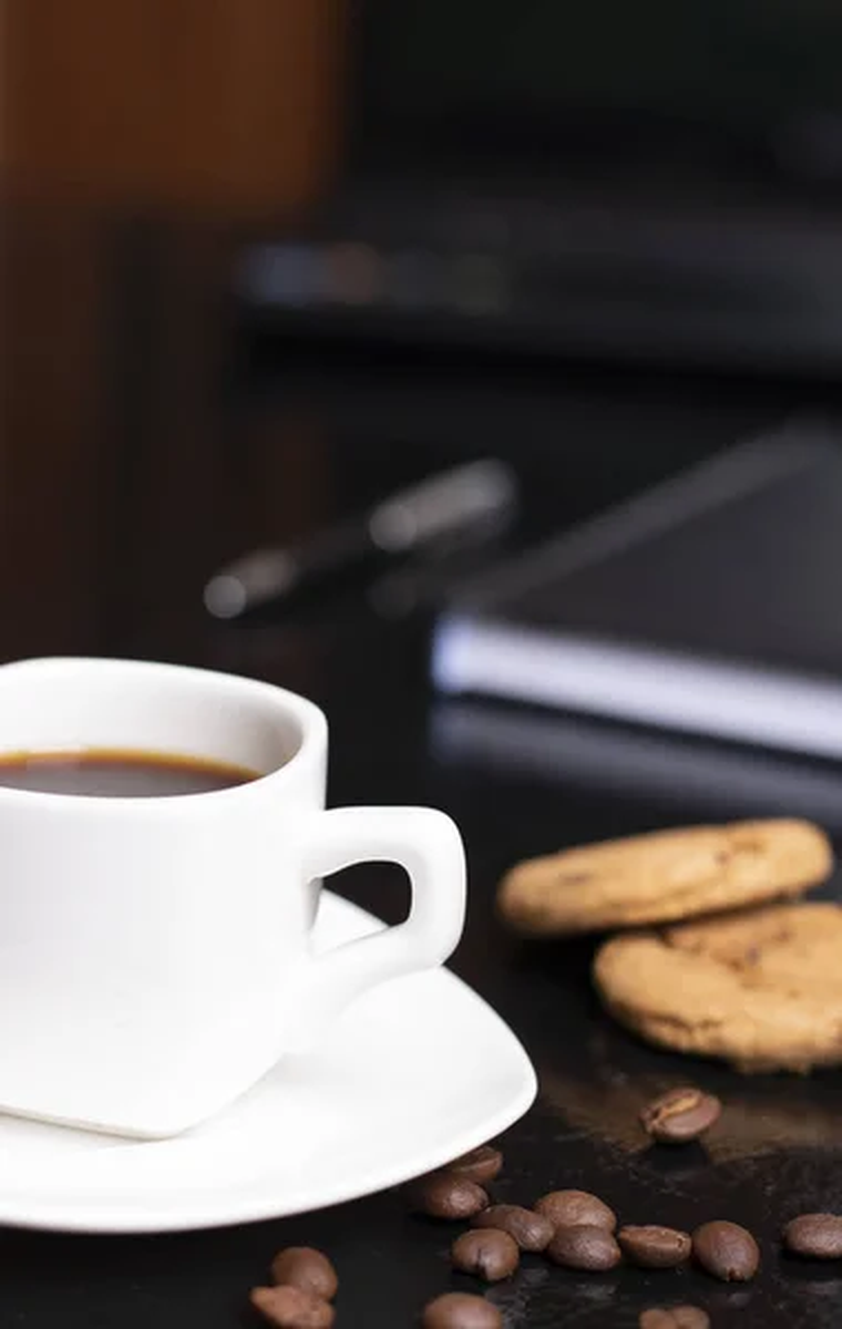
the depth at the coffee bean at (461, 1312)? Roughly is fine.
47 cm
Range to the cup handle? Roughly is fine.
52 cm
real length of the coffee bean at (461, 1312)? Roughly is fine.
1 cm
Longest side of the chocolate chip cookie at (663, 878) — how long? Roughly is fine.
6 cm
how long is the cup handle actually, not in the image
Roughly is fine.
4 cm
